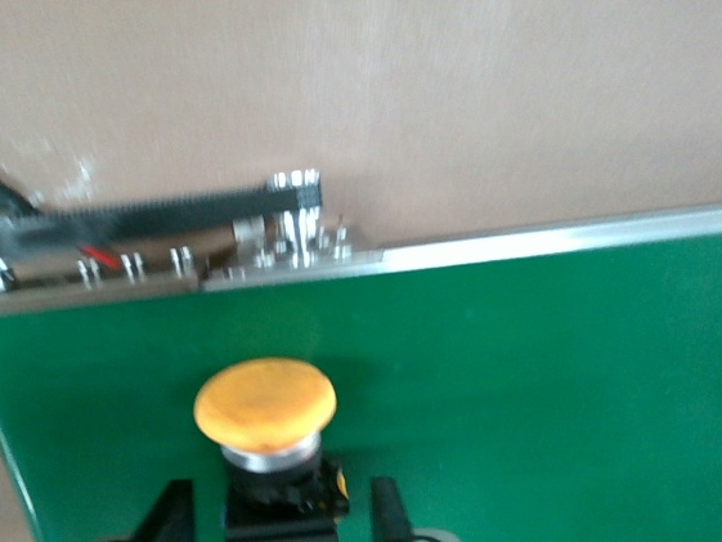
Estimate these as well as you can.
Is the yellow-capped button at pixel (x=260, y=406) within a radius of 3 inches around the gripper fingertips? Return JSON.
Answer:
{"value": true}
